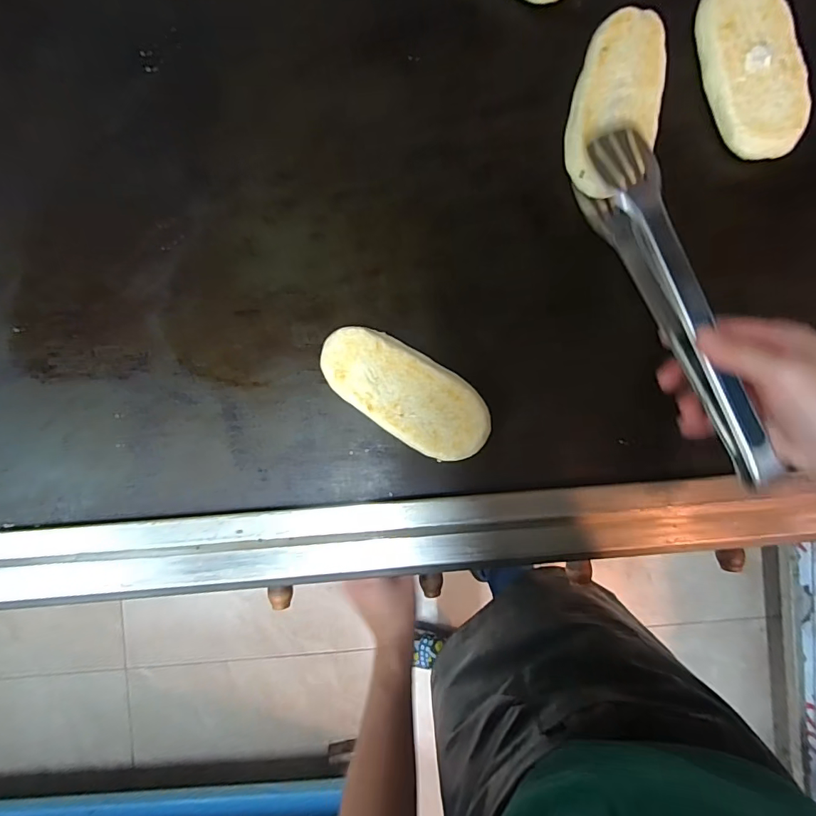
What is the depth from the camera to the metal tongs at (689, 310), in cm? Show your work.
Opposite edges: (606, 130), (753, 487)
Actual span parallel to the image plane ≈ 28.8 cm
Span in pixels = √((753 - 606)² + (487 - 130)²) = 386 px
Focal length ≈ 450 px
Depth = focal length · actual span / span in pixels = 450 · 28.8 / 386 = 33.6 cm
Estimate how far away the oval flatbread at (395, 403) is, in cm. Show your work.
Opposite edges: (325, 339), (485, 445)
Actual span parallel to the image plane ≈ 15.4 cm
Span in pixels = √((485 - 325)² + (445 - 339)²) = 192 px
Depth = focal length · actual span / span in pixels = 450 · 15.4 / 192 = 36.1 cm
